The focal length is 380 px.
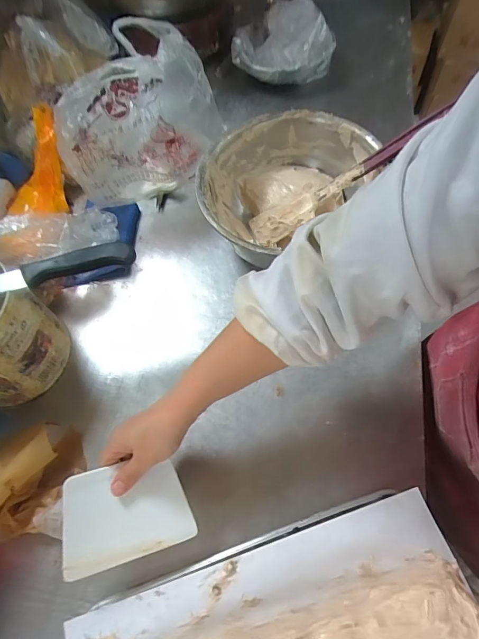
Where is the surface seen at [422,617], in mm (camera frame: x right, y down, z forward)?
(148, 240, 309)

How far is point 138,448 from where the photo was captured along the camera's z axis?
14.79 inches

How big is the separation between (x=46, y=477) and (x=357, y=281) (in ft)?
1.346

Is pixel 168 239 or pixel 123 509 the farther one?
pixel 168 239

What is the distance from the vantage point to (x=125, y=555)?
0.381m

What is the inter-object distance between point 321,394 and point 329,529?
15.6cm

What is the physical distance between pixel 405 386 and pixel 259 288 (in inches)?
10.95

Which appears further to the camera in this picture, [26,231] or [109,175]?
[109,175]

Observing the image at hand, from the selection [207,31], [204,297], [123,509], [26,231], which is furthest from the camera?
[207,31]

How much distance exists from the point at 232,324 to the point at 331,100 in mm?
606

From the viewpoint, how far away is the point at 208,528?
433mm

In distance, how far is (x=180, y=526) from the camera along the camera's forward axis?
40.0cm

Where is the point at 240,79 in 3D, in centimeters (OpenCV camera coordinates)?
(0.2, -49.0, 78.5)

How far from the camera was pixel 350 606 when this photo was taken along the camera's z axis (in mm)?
338

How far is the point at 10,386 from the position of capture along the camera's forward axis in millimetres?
461

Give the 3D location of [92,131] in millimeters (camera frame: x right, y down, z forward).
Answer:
(-196, -250, 512)

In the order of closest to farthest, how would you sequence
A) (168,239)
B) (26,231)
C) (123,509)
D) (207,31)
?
(123,509) < (26,231) < (168,239) < (207,31)

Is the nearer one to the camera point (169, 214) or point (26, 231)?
point (26, 231)

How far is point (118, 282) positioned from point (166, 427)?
0.946ft

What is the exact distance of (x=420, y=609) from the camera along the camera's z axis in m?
0.312

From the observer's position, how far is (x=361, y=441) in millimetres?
470

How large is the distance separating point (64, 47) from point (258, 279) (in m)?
0.636

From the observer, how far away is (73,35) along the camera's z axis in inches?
26.27
